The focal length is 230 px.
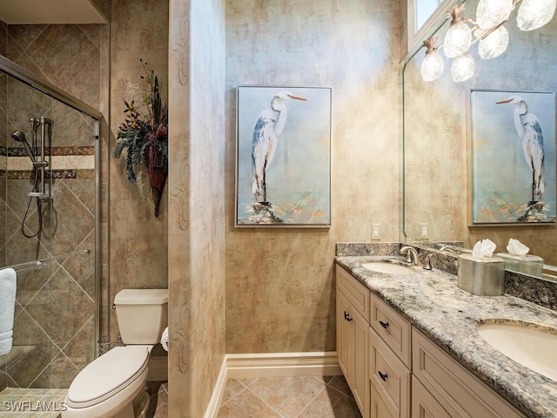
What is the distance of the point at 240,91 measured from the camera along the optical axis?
5.74 feet

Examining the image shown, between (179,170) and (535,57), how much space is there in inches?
60.4

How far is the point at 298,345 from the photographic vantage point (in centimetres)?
179

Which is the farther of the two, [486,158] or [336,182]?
[336,182]

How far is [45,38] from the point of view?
1.77 m

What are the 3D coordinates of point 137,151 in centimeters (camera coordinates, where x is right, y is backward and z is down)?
(-99, -158, -40)

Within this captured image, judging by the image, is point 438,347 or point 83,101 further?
point 83,101

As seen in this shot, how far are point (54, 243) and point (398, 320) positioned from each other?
222cm

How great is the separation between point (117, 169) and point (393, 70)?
2.36 m

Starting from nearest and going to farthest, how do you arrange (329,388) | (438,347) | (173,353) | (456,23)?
1. (438,347)
2. (173,353)
3. (456,23)
4. (329,388)

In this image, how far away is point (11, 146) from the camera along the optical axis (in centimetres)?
142

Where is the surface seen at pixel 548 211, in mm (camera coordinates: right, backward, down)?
(1038, -871, 8)

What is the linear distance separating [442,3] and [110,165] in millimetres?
2586

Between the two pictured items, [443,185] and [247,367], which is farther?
[247,367]

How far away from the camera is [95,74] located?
179 centimetres

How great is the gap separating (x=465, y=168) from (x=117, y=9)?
2729 millimetres

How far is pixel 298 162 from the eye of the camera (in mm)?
1777

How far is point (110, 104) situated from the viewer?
5.92 feet

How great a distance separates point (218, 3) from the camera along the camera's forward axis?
5.02 feet

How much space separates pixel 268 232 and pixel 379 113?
131cm

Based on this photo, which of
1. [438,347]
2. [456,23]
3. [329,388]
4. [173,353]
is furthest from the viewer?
[329,388]

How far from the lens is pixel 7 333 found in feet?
4.36

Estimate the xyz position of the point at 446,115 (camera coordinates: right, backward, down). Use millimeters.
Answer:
(1038, -1397, -577)
